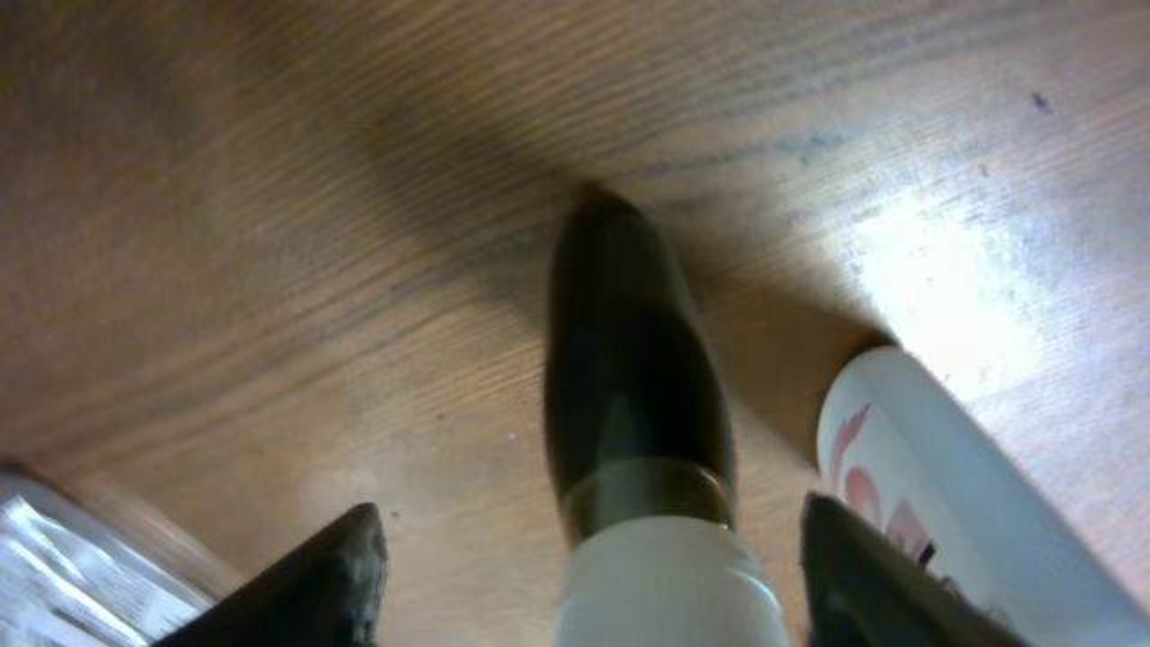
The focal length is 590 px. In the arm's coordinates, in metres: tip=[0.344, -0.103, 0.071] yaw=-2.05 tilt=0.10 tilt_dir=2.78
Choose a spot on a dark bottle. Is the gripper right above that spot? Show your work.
Dark bottle: pixel (640, 459)
Spot straight below the gripper: (568, 299)
Gap right in the image: about 0.012 m
Gap up in the image: about 0.012 m, ignoring height (the point only appears below the landing spot because of the viewpoint)
Image right, in the arm's axes = (cos(yaw), sin(yaw)) = (cos(-2.05), sin(-2.05)) = (-0.461, -0.887)
Image up, in the arm's axes = (-sin(yaw), cos(yaw)) = (0.887, -0.461)
Move = gap right * image right + gap up * image up = 0.012 * (-0.461, -0.887) + 0.012 * (0.887, -0.461) = (0.005, -0.016) m
Goal = tip + move = (0.344, -0.103) + (0.005, -0.016) = (0.349, -0.119) m
Distance to move = sqrt(0.005^2 + (-0.016)^2) = 0.017 m
Lined up (within 0.02 m)? 0.017 < 0.02, so yes
